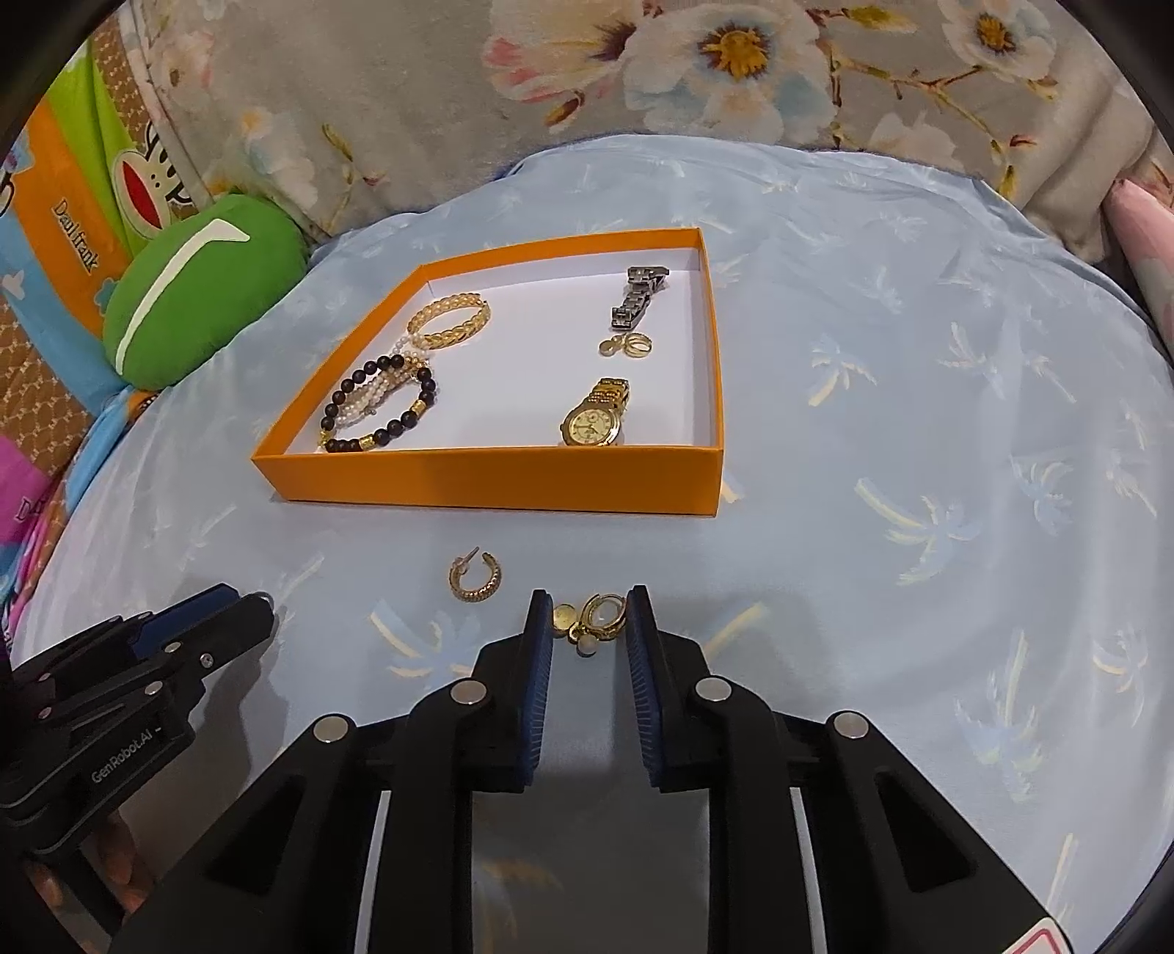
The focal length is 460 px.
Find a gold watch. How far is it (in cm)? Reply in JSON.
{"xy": [593, 425], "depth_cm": 17.0}
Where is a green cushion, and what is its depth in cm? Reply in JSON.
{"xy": [238, 256], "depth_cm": 41.6}
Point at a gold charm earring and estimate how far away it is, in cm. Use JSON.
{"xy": [458, 568], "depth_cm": 15.2}
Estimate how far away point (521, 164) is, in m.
0.425
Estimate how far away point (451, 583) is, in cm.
14.6
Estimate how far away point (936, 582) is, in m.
0.115
